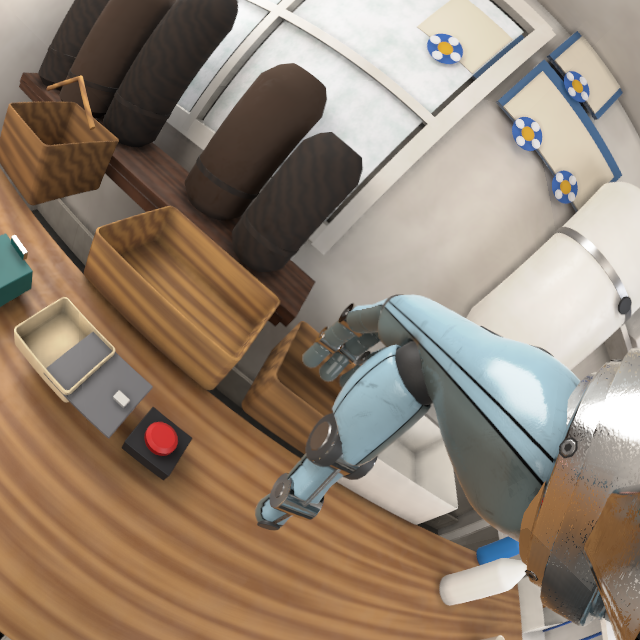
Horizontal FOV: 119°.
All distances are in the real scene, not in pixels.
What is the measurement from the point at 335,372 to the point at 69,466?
45.7cm

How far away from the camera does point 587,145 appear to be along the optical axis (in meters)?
0.78

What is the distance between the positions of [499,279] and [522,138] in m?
0.62

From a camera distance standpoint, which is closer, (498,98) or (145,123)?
(145,123)

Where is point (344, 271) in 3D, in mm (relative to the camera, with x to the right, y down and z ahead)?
(108, -213, 1335)

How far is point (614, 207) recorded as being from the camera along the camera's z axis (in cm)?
69.8

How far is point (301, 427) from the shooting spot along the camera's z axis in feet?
2.13

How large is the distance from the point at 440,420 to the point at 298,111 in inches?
34.74

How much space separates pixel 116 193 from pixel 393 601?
208.1cm

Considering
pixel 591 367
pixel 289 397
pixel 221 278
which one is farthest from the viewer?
pixel 591 367

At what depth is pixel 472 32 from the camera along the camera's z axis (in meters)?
0.69

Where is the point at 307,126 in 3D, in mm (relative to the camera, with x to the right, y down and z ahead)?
(-37, -569, 780)

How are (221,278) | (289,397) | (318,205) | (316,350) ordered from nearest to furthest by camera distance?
(316,350) → (289,397) → (318,205) → (221,278)

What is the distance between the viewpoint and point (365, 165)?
3.439 feet

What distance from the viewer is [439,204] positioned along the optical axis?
1122mm

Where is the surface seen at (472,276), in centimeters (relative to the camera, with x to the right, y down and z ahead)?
(67.1, -19.1, 122.8)

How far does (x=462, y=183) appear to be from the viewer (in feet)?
3.48

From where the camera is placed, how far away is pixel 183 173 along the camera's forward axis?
3.262 feet

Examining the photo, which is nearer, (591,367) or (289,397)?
(289,397)

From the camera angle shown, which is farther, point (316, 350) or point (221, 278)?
point (221, 278)

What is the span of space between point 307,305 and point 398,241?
0.51 m

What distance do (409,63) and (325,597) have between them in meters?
1.60

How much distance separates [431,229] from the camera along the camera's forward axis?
1176mm
